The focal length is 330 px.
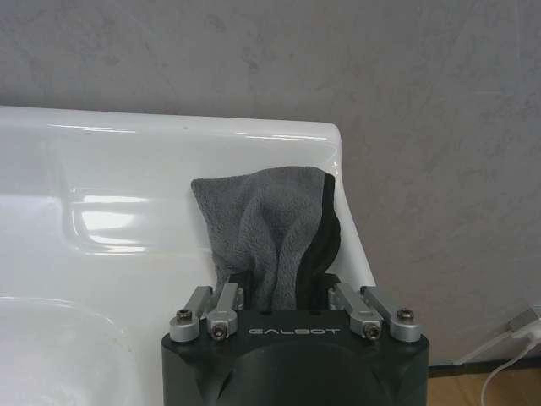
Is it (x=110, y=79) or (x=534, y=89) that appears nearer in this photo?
(x=110, y=79)

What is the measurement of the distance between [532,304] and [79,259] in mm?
812

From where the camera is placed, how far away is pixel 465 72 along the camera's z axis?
271 millimetres

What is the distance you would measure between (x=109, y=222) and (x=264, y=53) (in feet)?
0.570

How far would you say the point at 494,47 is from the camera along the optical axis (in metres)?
0.258

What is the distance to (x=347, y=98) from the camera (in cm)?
27.7

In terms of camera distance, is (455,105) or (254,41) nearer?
(254,41)

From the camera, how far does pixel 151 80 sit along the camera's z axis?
24.6 centimetres

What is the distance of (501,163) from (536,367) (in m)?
1.042

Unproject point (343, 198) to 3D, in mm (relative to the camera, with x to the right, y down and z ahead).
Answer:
(59, -5, 250)

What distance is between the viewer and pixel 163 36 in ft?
0.734

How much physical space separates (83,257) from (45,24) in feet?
0.522

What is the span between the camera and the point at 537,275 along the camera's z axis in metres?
0.566

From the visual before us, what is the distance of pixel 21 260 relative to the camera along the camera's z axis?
235 mm

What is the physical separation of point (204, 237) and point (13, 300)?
0.133 metres

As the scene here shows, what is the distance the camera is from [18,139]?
0.763ft

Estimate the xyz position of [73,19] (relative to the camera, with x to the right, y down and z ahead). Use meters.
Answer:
(-0.124, -0.120, 0.209)

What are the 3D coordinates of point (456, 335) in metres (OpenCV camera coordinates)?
(0.443, 0.302, 0.754)

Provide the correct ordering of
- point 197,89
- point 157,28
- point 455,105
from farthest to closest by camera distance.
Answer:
point 455,105, point 197,89, point 157,28

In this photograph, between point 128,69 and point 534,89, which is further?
point 534,89

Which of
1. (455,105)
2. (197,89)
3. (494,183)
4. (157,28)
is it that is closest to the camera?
(157,28)

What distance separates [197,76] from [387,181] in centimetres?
22.6

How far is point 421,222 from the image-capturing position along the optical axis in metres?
0.418
